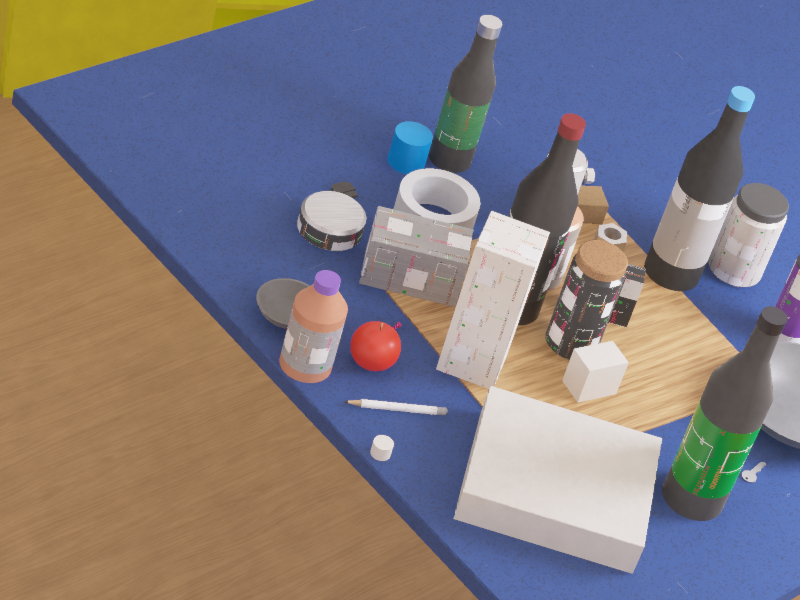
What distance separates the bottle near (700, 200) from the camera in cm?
286 cm
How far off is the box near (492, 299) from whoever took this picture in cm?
266 cm
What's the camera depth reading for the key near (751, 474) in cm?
274 cm
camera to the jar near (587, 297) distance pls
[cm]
274 cm
